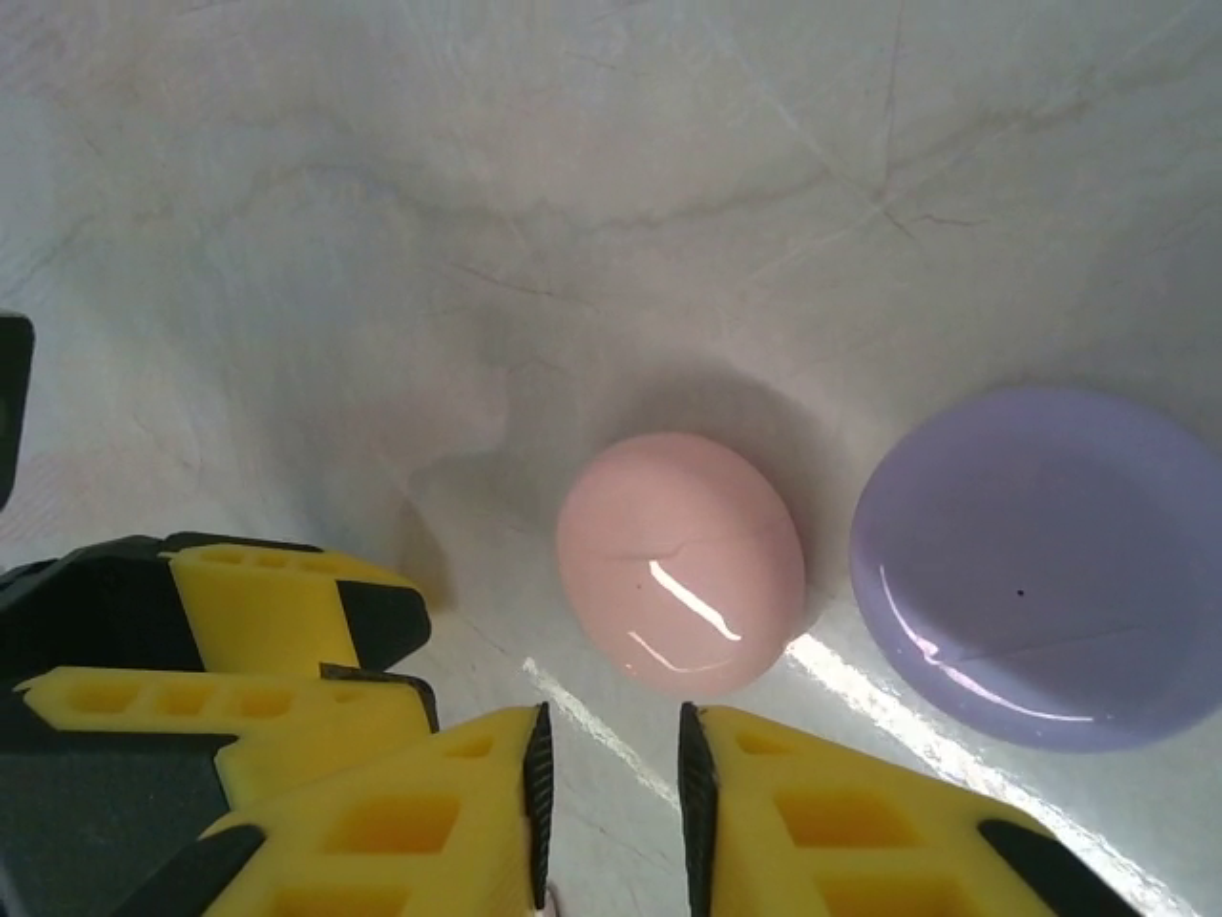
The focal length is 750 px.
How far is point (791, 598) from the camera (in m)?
0.126
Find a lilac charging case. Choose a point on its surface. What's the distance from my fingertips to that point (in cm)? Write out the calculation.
Where the fingertips would meet: pixel (613, 744), depth: about 9.3 cm
Lilac charging case: pixel (1037, 558), depth: about 9.8 cm
Forward = object depth - fingertip depth = 9.8 - 9.3 = 0.5 cm
Right of the fingertips: about 5.6 cm
Down from the fingertips: about -2.2 cm
Distance = sqrt(forward^2 + right^2 + down^2) = sqrt(0.5^2 + 5.6^2 + (-2.2)^2) = 6.0 cm
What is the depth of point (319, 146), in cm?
19.9
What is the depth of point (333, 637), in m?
0.188
